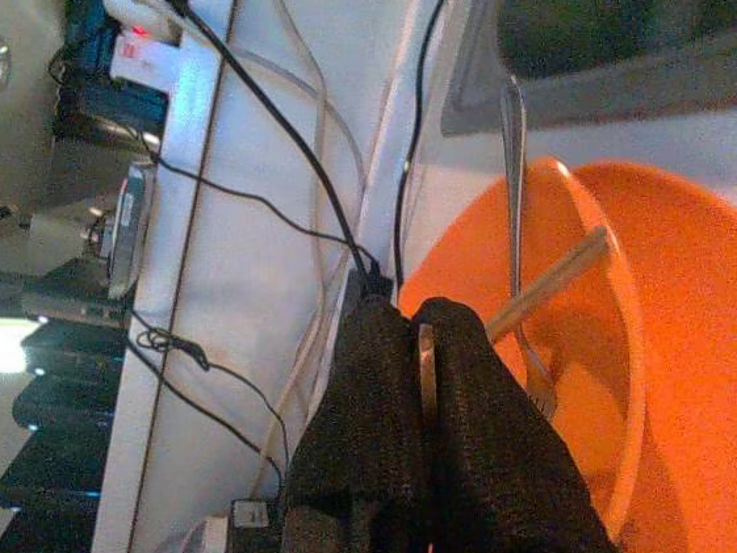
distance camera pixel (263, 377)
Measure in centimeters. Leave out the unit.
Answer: 57.2
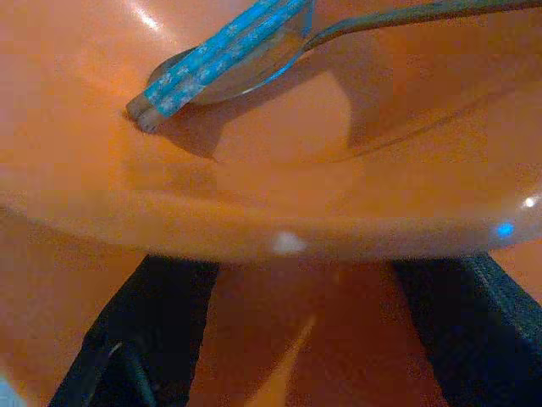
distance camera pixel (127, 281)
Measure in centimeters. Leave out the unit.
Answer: 6.9
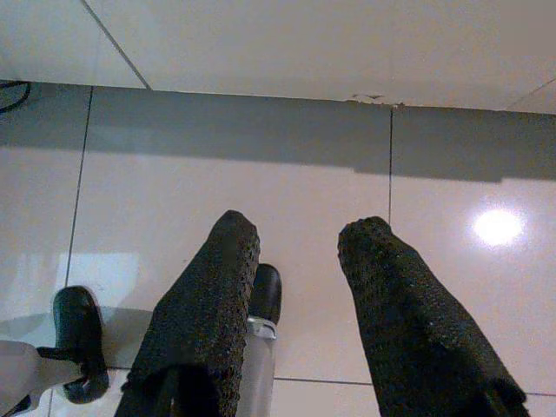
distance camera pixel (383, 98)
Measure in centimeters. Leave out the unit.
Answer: 59.5
